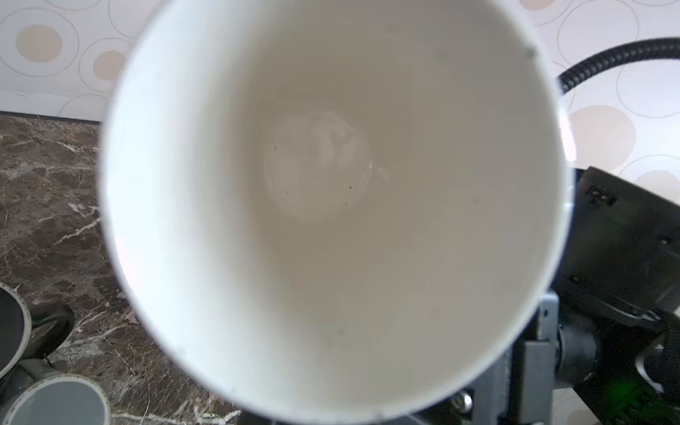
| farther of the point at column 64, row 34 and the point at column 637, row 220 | the point at column 64, row 34 |
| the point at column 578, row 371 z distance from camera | 8 inches |
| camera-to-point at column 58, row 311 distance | 9 inches |
